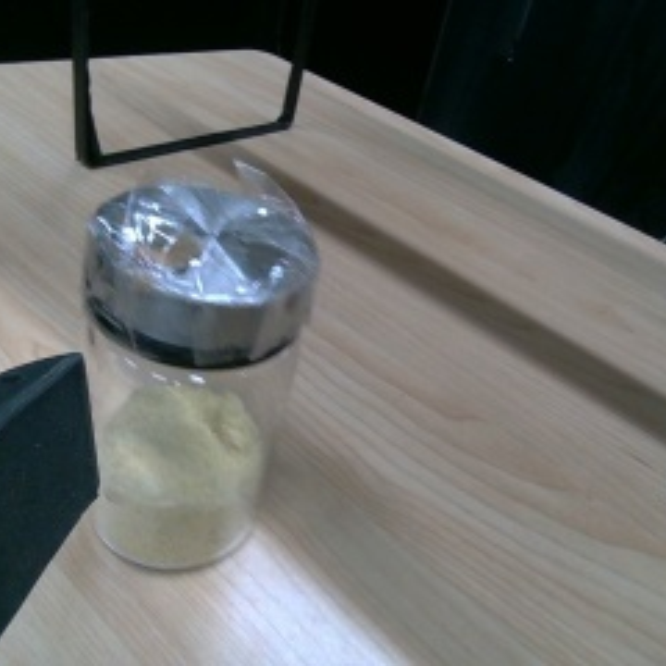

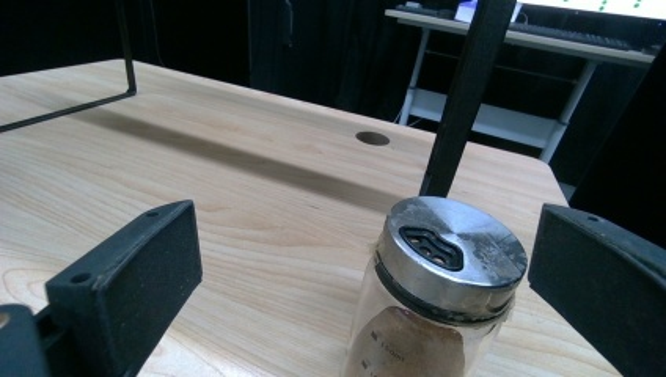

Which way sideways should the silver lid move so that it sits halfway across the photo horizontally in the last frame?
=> left
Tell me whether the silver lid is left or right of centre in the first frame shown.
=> left
